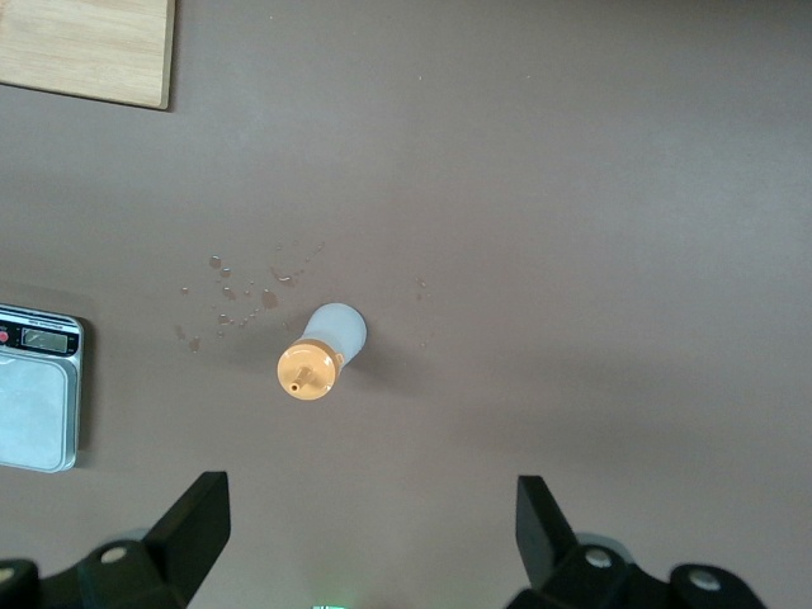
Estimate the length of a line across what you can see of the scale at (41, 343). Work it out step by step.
True size ≈ 19.8 cm
Edge pixels: (41, 312), (41, 471)
Size in the image = 471 - 312 = 159 px
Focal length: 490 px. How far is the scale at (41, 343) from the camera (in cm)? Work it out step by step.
Depth = focal length * true size / size in the image = 490 * 19.8 / 159 = 61.0 cm
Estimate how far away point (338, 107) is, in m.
0.550
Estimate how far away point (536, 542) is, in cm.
12.6
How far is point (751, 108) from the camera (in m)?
0.537
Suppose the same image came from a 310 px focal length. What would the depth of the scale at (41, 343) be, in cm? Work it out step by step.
Depth = focal length * true size / size in the image = 310 * 19.8 / 159 = 38.6 cm
